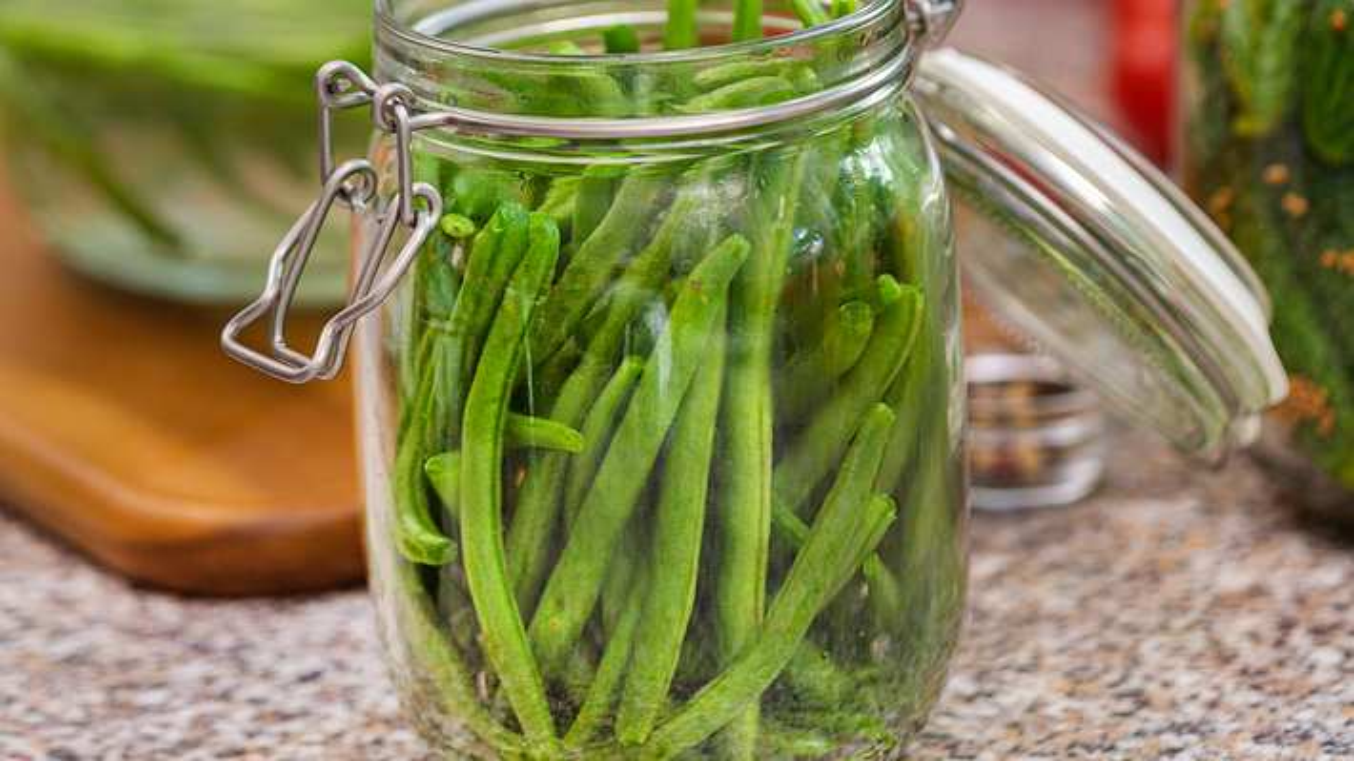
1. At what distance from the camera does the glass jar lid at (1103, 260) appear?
Approx. 61.0 centimeters
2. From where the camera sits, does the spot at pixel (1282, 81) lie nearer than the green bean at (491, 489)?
No
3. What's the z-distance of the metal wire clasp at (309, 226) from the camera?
Approx. 55.9 centimeters
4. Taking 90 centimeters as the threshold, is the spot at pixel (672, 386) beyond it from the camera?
No
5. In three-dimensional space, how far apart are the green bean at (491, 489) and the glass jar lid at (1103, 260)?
Approx. 13.3 centimeters
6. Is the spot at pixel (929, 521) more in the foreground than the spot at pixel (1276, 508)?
Yes
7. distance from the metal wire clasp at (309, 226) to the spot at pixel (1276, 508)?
Approx. 29.5 centimeters
